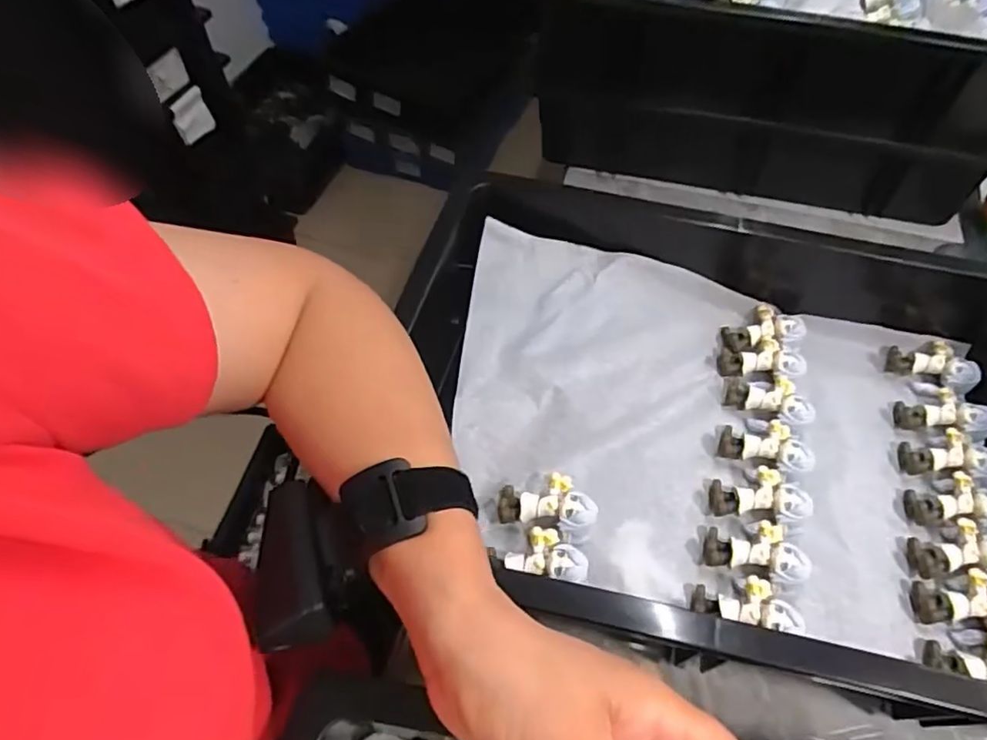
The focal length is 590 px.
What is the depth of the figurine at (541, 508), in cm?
38.7
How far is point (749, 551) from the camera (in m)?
0.370
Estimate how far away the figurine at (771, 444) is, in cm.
42.6
